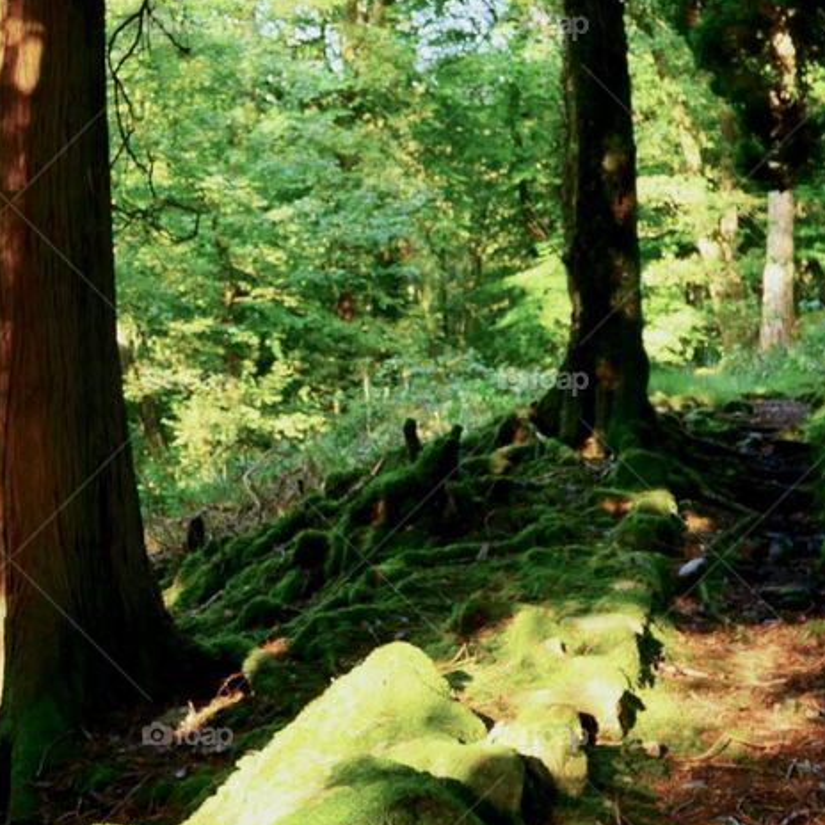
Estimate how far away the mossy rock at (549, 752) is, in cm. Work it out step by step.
Edge pixels: (490, 743), (590, 743)
Actual size ≈ 29.8 cm
Size in the image = 590 - 490 = 100 px
Focal length ≈ 1360 px
Depth = focal length × actual size / size in the image = 1360 × 29.8 / 100 = 405.3 cm
